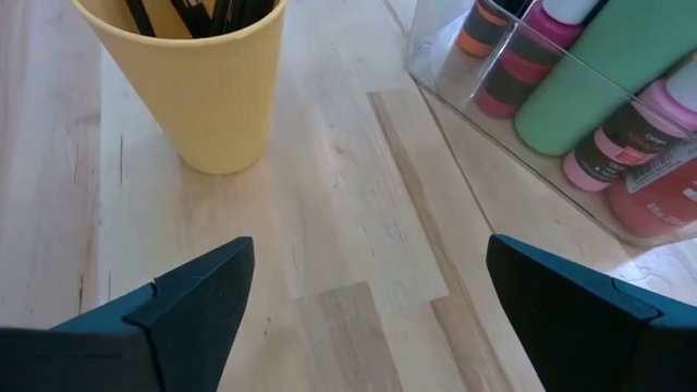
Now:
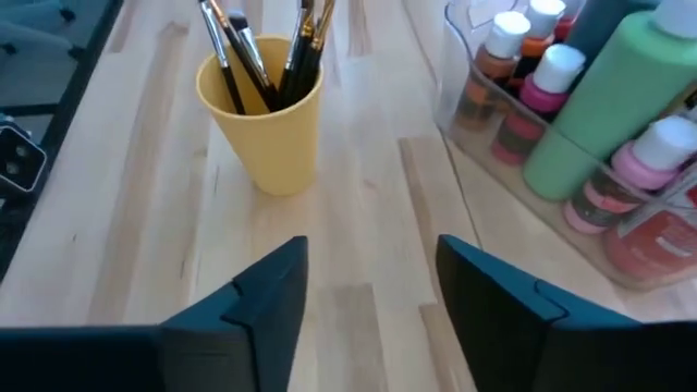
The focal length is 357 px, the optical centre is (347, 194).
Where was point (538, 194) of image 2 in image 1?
[535, 151]
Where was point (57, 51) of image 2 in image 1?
out of view
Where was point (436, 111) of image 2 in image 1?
[408, 58]
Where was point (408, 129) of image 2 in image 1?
[377, 80]
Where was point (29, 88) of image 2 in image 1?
out of view
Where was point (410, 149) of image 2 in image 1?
[384, 106]
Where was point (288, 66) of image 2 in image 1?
out of view
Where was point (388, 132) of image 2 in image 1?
[353, 84]
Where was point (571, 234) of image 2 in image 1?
[574, 194]
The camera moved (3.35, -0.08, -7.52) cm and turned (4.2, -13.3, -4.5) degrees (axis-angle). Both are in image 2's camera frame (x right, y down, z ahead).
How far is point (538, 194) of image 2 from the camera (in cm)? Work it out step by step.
Same point in image 1: (535, 151)
Lens distortion: small
Without the rotation = (535, 151) rotated by (-4.2, 13.3, 4.5) degrees = (659, 193)
Shift in x = 659 - 538 = 121 px
Pixels from centre = 659 - 347 = 312 px
Depth = (focal length · move right - pixels from centre · move ahead) / shift = (357 · 3.35 - 312 · (-7.52)) / 121 = (1195.95 - (-2346.24)) / 121 = 3542.19 / 121 = 29.3 cm
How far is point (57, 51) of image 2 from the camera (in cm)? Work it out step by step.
Same point in image 1: out of view, so can't triangulate
Estimated depth ≈ 163.0 cm
